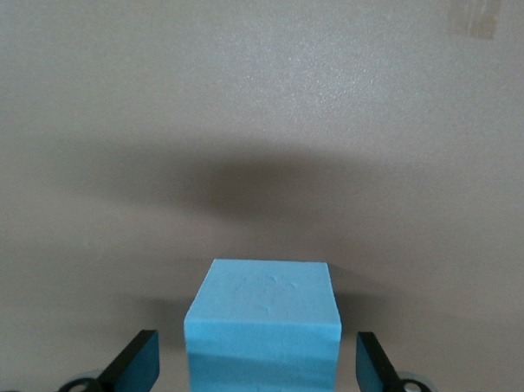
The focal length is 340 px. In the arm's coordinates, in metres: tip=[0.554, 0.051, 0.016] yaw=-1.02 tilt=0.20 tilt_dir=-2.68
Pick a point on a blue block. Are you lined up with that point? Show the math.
Blue block: pixel (264, 347)
Where the gripper would land: (258, 338)
Error right in the picture ≈ 0.006 m
Error up in the picture ≈ 0.019 m (as if seen from straight overhead; perspective puts the point's pixel below the landing spot)
Picture right, in the arm's axes = (cos(yaw), sin(yaw)) = (cos(-1.02), sin(-1.02)) = (0.523, -0.852)
Picture up, in the arm's axes = (-sin(yaw), cos(yaw)) = (0.852, 0.523)
Move = error right × picture right + error up × picture up = 0.006 × (0.523, -0.852) + 0.019 × (0.852, 0.523) = (0.019, 0.005) m
New position = tip + move = (0.554, 0.051) + (0.019, 0.005) = (0.573, 0.056) m
Length of the move = √(0.019² + 0.005²) = 0.01965 m
Lined up (within 0.02 m)? 0.01965 < 0.02, so yes
